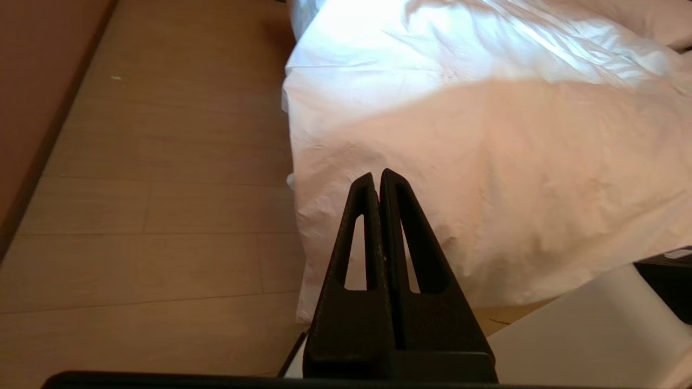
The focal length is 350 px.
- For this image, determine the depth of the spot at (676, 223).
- Somewhere near 723 mm.
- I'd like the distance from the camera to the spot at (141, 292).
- Looks like 818 mm.
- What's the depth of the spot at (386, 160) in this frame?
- It's roughly 518 mm from the lens.
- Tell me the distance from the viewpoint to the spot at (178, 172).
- About 1062 mm.
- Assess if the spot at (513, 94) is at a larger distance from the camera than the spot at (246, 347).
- no
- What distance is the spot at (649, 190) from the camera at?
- That's 725 mm.
